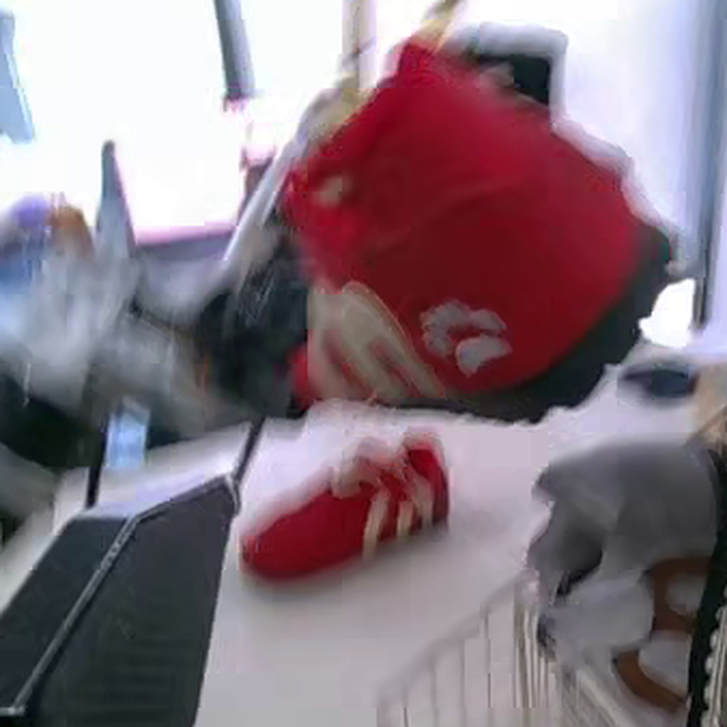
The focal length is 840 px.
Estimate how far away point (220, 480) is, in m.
0.098
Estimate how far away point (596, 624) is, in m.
0.288
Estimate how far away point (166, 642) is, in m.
0.079
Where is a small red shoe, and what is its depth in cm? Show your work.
Position in the image: (390, 497)
Opposite edges: (244, 564), (444, 464)
Apparent span = sqrt((444 - 244)^2 + (564 - 464)^2) = 224 px
True span ≈ 16.2 cm
Depth = focal length * true span / apparent span = 840 * 16.2 / 224 = 60.8 cm
